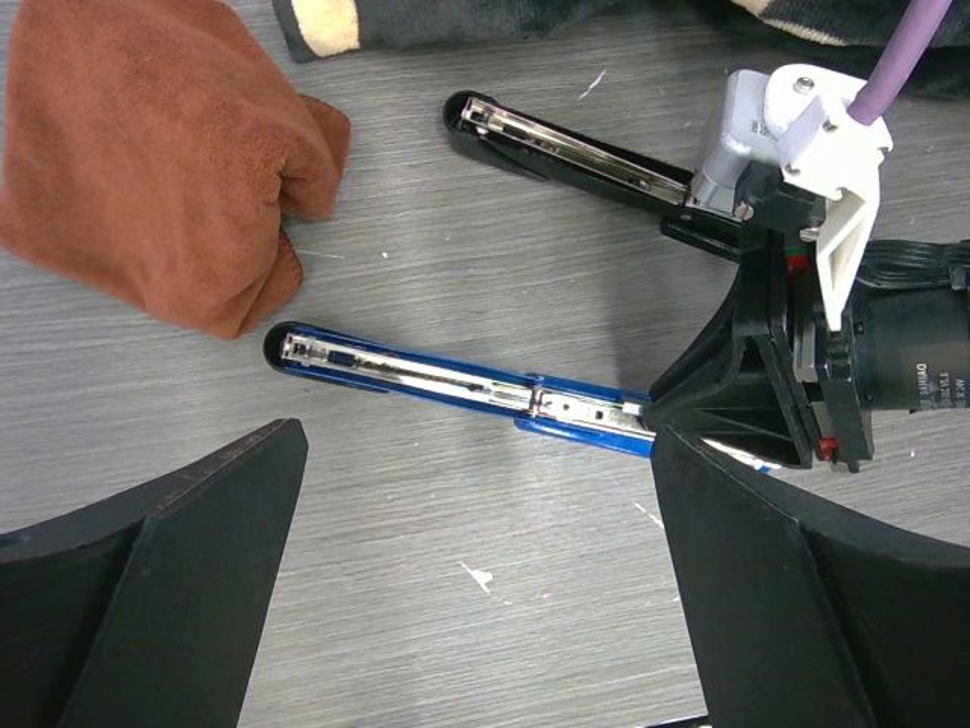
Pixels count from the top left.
Relative to the jaws, the side-to-side position of the brown cloth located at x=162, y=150 is 13.6 cm to the left.
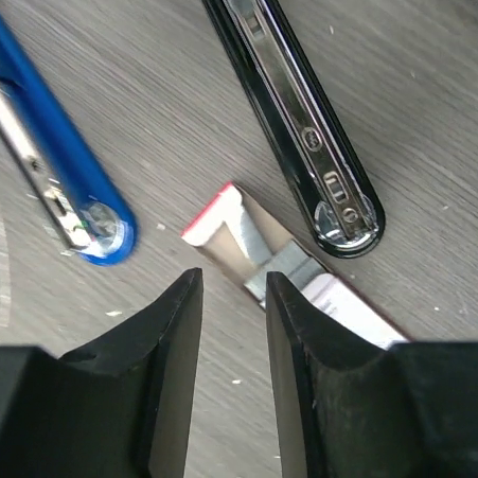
Relative to the jaws, the side-to-side position of the opened-flat blue metal stapler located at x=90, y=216 is 7.6 cm to the left.
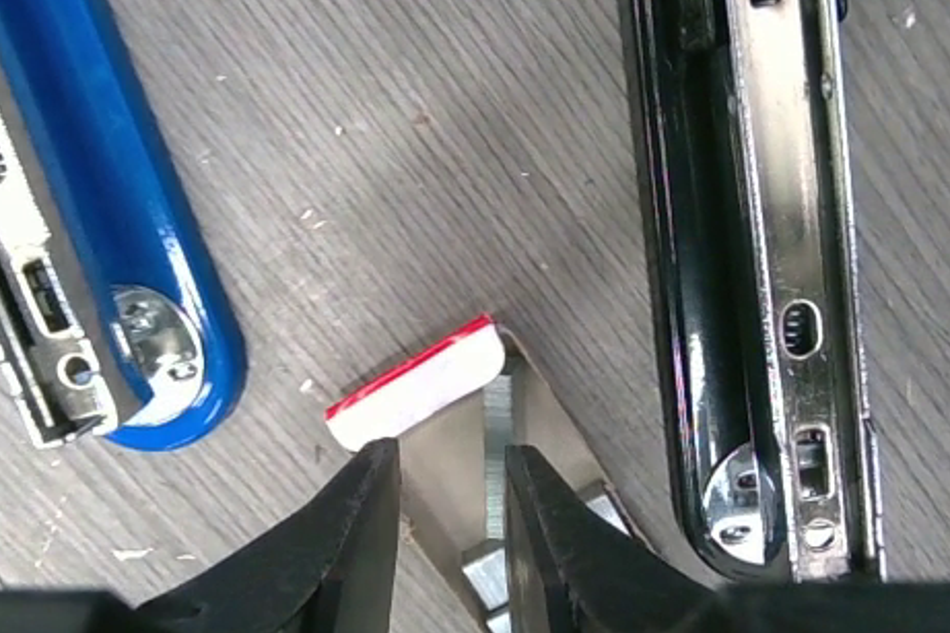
Relative to the jaws, the side-to-side position of the opened-flat blue metal stapler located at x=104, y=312 is 5.8 cm to the left.
